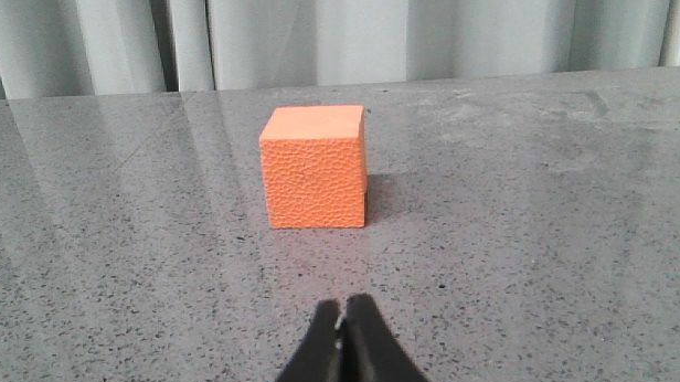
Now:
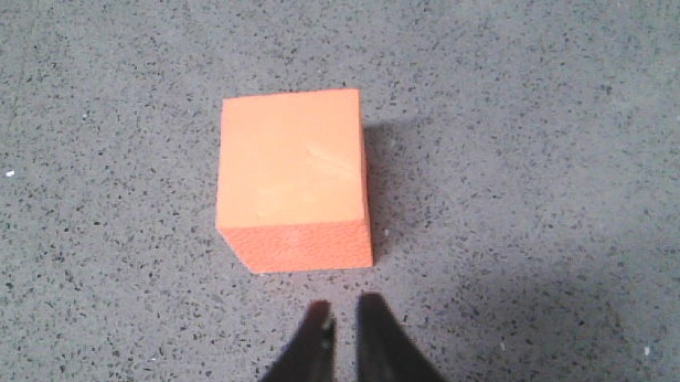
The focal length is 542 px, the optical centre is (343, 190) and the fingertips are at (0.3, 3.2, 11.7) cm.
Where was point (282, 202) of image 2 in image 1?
[305, 132]
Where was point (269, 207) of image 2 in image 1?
[297, 133]
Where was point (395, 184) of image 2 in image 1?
[387, 196]
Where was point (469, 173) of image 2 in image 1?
[443, 193]
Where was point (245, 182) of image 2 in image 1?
[283, 126]
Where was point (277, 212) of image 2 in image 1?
[301, 134]
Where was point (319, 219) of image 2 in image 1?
[328, 136]
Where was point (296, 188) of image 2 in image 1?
[316, 128]
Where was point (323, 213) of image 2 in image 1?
[332, 135]
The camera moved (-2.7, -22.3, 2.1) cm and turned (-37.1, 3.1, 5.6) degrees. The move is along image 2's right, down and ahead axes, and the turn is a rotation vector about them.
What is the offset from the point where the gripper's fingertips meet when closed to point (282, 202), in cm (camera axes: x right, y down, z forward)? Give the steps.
In image 1: (305, 132)
Lens distortion: small
Without the rotation = (305, 132) rotated by (37.1, -3.1, -5.6) degrees = (225, -312)
Shift in y = -312 - 202 = -514 px
Pixels from centre = -312 - 190 = -502 px
Depth = (focal length * move down - pixels from centre * move ahead) / shift = (542 * (-22.3) - (-502) * 2.1) / (-514) = (-12086.6 - (-1054.2)) / (-514) = -11032.4 / (-514) = 21.5 cm
Right of the camera = (x - centre x) * depth / focal length = (282 - 343) * 21.5 / 542 = -2.4 cm
Down from the camera = (y - centre y) * depth / focal length = (202 - 190) * 21.5 / 542 = 0.5 cm
From the fingertips = (right, down, depth) - fingertips = (-2.4, 0.5, 21.5) - (0.3, 3.2, 11.7) = (-2.7, -2.7, 9.8) cm
Between the fingers? no
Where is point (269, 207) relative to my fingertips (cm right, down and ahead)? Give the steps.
In image 1: (297, 133)
Lens distortion: small
Without the rotation = (297, 133) rotated by (37.1, -3.1, -5.6) degrees = (215, -309)
Shift in y = -309 - 207 = -516 px
Pixels from centre = -309 - 190 = -499 px
Depth = (focal length * move down - pixels from centre * move ahead) / shift = (542 * (-22.3) - (-499) * 2.1) / (-516) = (-12086.6 - (-1047.9)) / (-516) = -11038.7 / (-516) = 21.4 cm
Right of the camera = (x - centre x) * depth / focal length = (269 - 343) * 21.4 / 542 = -2.9 cm
Down from the camera = (y - centre y) * depth / focal length = (207 - 190) * 21.4 / 542 = 0.7 cm
From the fingertips = (right, down, depth) - fingertips = (-2.9, 0.7, 21.4) - (0.3, 3.2, 11.7) = (-3.2, -2.5, 9.7) cm
Between the fingers? no
